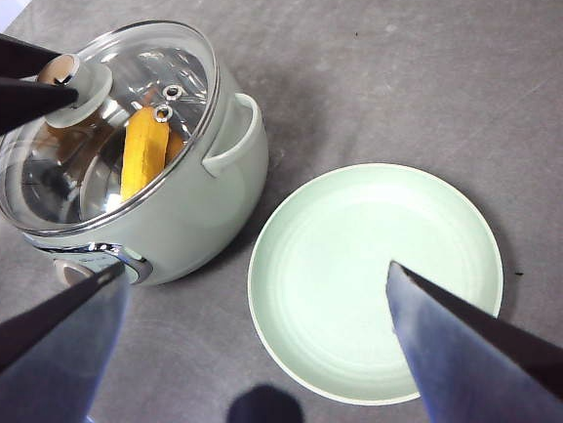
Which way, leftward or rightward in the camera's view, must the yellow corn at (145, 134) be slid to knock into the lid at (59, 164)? leftward
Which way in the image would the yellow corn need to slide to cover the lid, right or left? left
